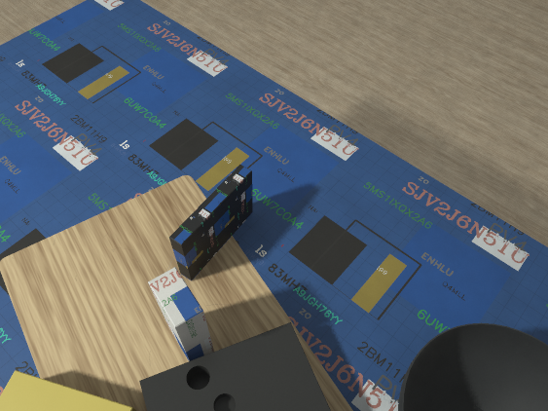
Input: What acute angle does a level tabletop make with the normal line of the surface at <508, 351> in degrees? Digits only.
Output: 21
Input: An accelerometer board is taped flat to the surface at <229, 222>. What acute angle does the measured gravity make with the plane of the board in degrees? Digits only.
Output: 0
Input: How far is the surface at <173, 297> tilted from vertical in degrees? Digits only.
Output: 90
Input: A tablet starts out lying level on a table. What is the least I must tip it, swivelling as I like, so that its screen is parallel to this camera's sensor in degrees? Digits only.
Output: 35
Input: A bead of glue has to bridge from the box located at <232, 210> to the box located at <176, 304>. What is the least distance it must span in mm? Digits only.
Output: 40
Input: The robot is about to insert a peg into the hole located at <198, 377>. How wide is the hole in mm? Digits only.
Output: 21
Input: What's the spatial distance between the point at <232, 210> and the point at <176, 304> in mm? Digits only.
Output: 153
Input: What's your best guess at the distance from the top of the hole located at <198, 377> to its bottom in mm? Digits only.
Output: 25
